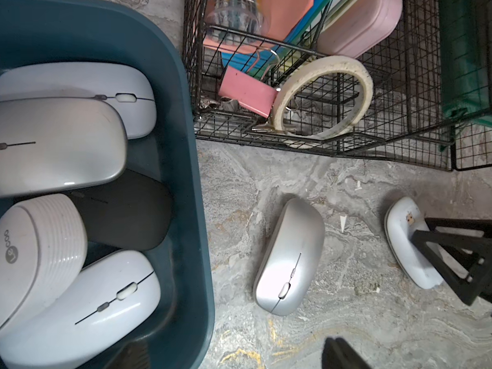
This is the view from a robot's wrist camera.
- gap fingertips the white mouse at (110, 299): 0.144 metres
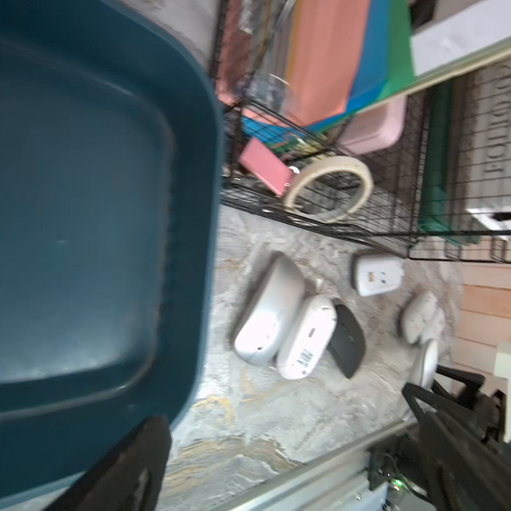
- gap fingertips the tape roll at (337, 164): 0.211 metres
